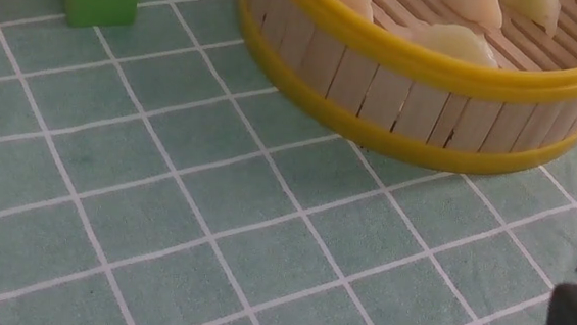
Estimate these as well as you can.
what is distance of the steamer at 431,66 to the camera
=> I'd say 43.4 cm.
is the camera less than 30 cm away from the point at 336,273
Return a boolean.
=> False
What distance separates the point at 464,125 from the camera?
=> The point at 464,125 sits about 45.5 cm away.
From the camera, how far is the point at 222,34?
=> Close to 51.1 cm.
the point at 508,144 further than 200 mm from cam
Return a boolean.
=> True
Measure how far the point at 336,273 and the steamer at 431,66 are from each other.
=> Straight line: 10.7 cm.
